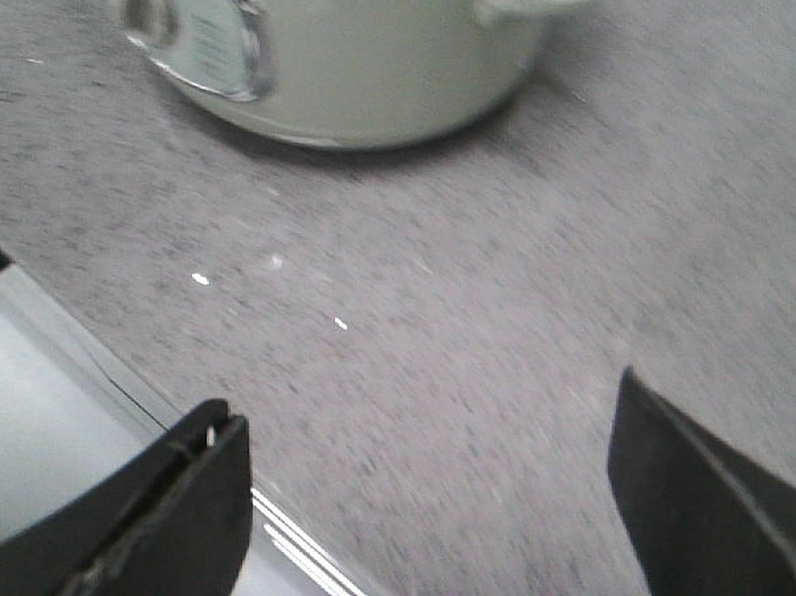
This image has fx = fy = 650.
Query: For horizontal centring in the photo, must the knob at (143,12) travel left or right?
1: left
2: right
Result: 2: right
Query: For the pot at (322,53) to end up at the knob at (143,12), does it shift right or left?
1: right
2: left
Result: 2: left
